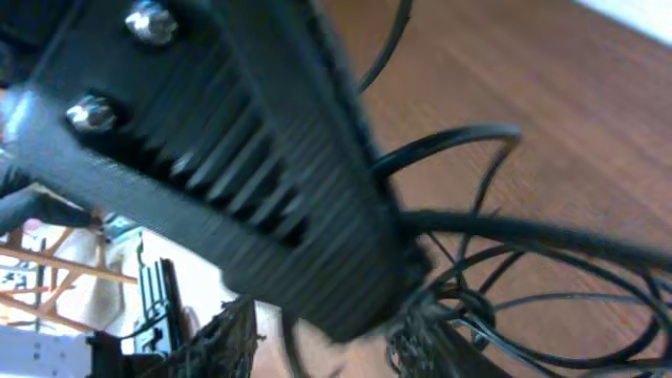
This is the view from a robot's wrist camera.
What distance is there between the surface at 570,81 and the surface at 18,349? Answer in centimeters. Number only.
66.6
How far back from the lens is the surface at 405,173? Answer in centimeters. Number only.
46.9
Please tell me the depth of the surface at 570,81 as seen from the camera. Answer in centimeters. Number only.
41.3
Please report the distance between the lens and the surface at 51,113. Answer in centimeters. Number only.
6.1
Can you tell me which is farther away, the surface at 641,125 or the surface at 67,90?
surface at 641,125
